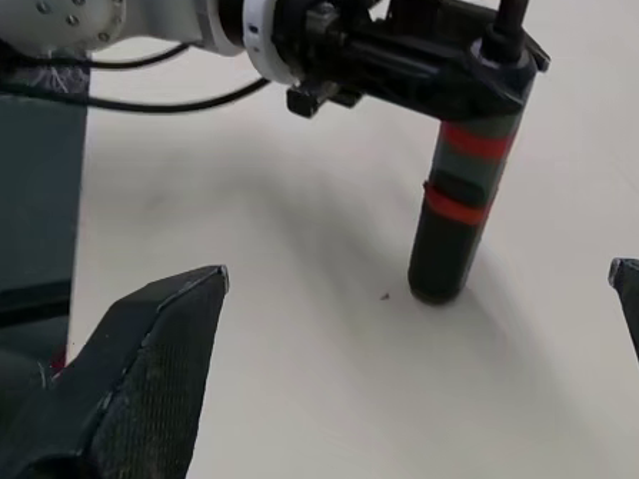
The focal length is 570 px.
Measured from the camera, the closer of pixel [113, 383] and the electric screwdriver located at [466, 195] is pixel [113, 383].
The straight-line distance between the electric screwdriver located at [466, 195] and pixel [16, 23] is 0.21 meters.
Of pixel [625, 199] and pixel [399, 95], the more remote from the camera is pixel [625, 199].
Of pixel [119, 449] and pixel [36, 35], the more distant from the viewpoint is pixel [36, 35].
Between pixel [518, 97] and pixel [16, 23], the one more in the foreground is pixel [518, 97].
